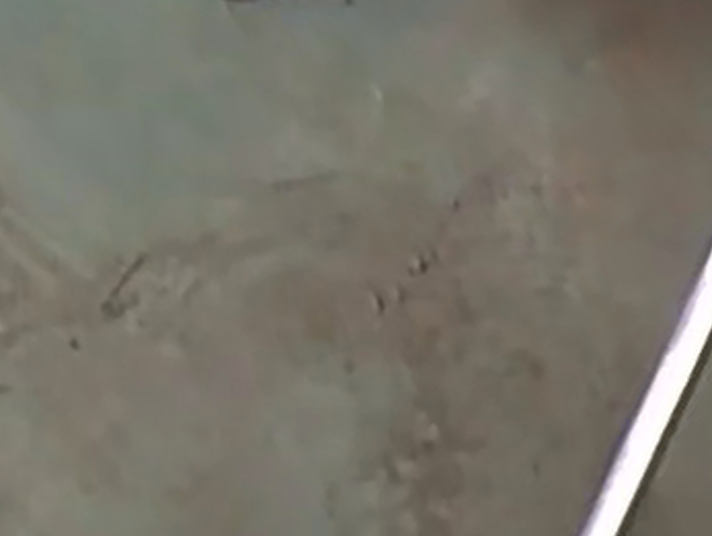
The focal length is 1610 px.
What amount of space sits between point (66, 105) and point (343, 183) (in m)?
0.12

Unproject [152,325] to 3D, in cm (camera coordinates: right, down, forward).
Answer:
(-7.5, 2.1, 60.3)

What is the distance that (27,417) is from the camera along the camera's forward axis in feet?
1.91

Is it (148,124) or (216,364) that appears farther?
(148,124)

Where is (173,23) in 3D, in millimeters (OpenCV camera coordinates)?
(-79, -105, 692)

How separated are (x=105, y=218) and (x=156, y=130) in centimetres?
5.0

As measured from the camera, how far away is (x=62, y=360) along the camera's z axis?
597mm

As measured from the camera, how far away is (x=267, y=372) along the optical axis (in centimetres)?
58.8

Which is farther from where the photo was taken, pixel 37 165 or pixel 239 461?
pixel 37 165

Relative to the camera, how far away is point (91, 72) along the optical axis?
2.246 ft

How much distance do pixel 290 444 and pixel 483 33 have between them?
0.20m

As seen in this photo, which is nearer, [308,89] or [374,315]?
[374,315]

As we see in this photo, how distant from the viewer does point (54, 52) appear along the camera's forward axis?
2.278ft

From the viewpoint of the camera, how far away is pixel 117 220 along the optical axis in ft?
2.07

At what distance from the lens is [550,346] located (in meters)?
0.59

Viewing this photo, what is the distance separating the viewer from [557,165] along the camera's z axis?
2.103ft

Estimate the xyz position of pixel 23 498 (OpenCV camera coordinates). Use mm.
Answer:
(-113, 78, 564)

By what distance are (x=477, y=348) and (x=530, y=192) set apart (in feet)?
0.25

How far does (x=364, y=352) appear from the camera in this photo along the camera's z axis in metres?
0.59

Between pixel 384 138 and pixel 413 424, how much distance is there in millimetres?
133

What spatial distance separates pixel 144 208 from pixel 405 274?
10.7 cm
